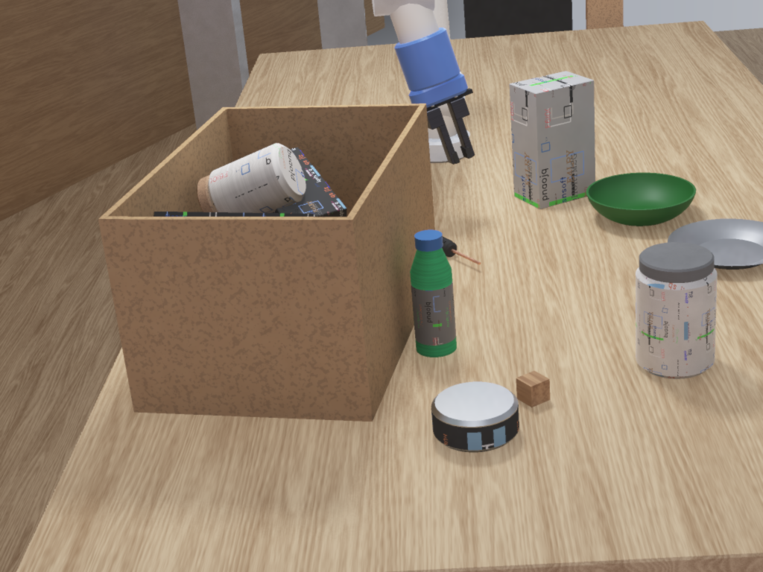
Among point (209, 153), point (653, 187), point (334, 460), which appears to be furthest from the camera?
point (653, 187)

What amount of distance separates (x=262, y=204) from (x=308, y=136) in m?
0.183

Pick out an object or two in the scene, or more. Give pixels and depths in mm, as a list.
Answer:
- cube (533, 389): 1284 mm
- bowl (641, 197): 1774 mm

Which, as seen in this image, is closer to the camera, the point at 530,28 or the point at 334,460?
the point at 334,460

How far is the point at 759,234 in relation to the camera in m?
1.620

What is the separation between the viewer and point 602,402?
4.228ft

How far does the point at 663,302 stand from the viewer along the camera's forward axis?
1.283 metres

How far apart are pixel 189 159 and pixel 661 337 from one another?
572 millimetres

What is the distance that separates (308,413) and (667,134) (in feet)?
3.251

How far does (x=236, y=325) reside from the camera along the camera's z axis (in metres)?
1.278

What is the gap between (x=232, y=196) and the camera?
1430 mm

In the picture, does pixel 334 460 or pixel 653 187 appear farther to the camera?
pixel 653 187

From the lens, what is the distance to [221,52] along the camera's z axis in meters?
4.771

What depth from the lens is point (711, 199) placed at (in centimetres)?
177.2

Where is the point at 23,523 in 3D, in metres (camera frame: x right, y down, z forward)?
(-0.752, 0.498, 2.676)

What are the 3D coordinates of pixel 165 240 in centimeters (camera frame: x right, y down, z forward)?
(-21.2, -4.5, 125.5)

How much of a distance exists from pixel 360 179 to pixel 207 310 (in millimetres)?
380

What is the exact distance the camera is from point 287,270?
1240 mm
